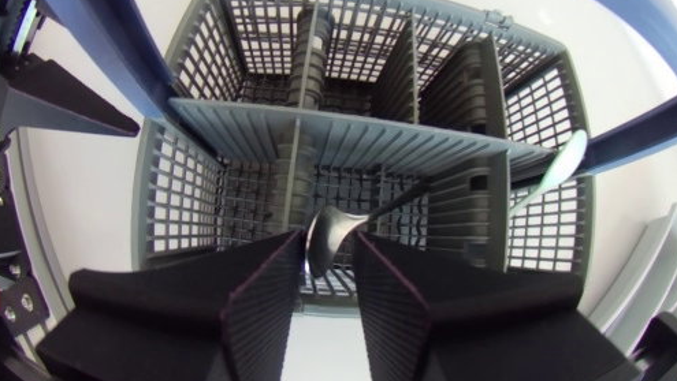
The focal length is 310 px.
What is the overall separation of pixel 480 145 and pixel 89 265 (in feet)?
1.00

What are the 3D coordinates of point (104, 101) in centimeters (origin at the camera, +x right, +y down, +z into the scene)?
(-12.2, -4.3, 12.3)

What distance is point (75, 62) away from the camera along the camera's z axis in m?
0.22

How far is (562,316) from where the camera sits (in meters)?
0.04

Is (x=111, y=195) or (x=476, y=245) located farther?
(x=111, y=195)

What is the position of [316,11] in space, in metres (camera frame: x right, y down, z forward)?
(-0.011, -0.093, 0.142)

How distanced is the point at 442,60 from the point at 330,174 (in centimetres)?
11.4

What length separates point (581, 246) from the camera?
140 mm

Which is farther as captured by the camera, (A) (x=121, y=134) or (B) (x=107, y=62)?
(A) (x=121, y=134)

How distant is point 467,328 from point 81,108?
16.7 cm

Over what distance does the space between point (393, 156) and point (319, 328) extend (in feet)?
0.47

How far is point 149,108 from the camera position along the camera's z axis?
0.325ft

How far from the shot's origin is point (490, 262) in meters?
0.15

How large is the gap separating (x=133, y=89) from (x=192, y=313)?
0.08 meters

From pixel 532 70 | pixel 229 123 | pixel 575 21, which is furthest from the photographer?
pixel 575 21

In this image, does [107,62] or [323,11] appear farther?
[323,11]

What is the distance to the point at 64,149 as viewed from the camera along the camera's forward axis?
0.678 feet

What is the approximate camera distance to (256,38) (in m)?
0.18

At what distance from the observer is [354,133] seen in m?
0.14

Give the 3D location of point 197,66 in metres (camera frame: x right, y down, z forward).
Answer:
(-0.074, -0.064, 0.141)

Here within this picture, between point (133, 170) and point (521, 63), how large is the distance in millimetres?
303

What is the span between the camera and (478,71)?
0.522 feet

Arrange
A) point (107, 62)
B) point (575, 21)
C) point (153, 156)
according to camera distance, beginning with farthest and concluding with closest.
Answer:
point (575, 21)
point (153, 156)
point (107, 62)
